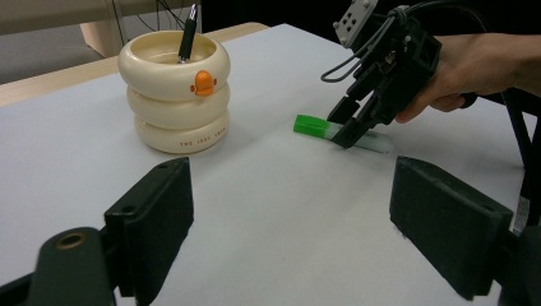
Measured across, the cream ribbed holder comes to 10 cm.
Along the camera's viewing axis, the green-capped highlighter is 33 cm out.
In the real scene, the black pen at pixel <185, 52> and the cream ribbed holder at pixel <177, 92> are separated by 6 cm, point to point.
